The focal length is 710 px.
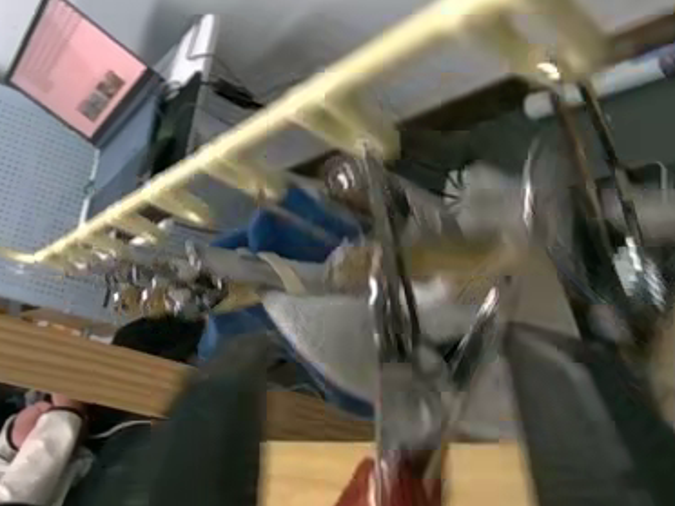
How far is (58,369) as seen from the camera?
521 millimetres

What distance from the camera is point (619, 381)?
0.261ft

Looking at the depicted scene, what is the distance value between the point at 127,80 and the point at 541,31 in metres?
1.291

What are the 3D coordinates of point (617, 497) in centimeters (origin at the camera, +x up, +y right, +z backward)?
(-2.4, 2.7, -6.8)

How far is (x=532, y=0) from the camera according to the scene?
0.093 m

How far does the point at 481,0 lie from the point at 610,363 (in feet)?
0.163

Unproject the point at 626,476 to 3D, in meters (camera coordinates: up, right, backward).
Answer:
(-0.022, 0.028, -0.068)

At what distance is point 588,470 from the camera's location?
0.074 m

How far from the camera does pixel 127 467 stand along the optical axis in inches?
2.83

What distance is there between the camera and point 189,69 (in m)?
1.148

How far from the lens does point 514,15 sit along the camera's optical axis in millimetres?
95

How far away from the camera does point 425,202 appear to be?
0.118m
